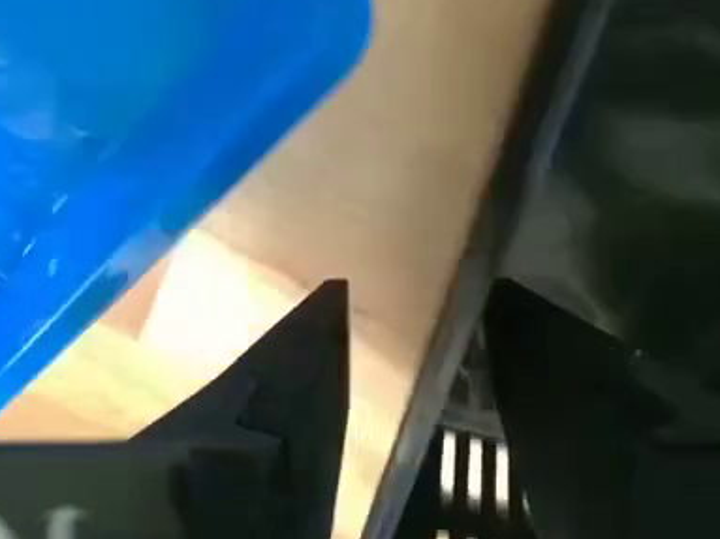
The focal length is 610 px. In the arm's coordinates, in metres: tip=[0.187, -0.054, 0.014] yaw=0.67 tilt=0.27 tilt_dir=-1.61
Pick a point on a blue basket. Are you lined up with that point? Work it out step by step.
Blue basket: pixel (61, 34)
Where the gripper would land: (442, 212)
Offset right in the picture ≈ -0.081 m
Offset up in the picture ≈ 0.038 m
Picture right, in the arm's axes = (cos(yaw), sin(yaw)) = (cos(0.67), sin(0.67)) = (0.784, 0.621)
Picture up, in the arm's axes = (-sin(yaw), cos(yaw)) = (-0.621, 0.784)
Move = offset right × picture right + offset up × picture up = -0.081 × (0.784, 0.621) + 0.038 × (-0.621, 0.784) = (-0.087, -0.021) m
Target = tip + move = (0.187, -0.054) + (-0.087, -0.021) = (0.100, -0.075) m
Distance to move = √((-0.087)² + (-0.021)²) = 0.089 m
Lined up (within 0.02 m)? 0.089 ≥ 0.02, so no
